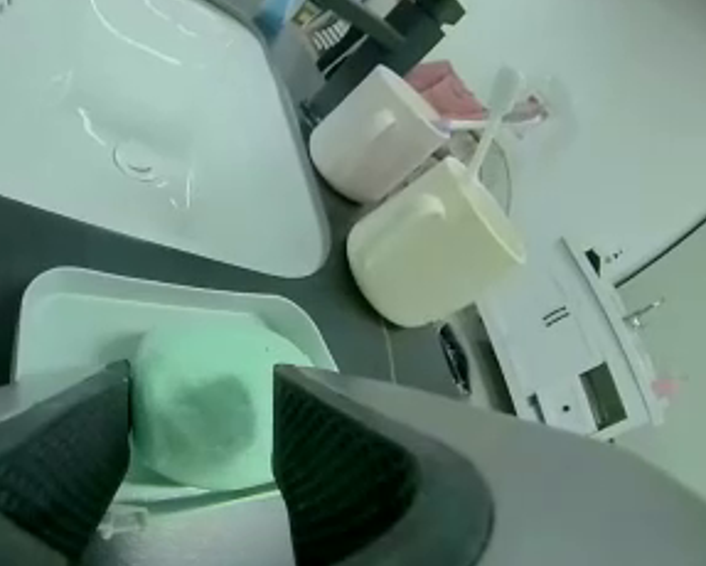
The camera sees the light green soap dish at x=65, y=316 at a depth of 105 mm.
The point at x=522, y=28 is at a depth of 2672 mm.
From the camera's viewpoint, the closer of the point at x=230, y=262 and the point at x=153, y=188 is the point at x=230, y=262.
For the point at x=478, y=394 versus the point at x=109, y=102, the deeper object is the point at x=478, y=394.
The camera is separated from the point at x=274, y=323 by 181 mm.
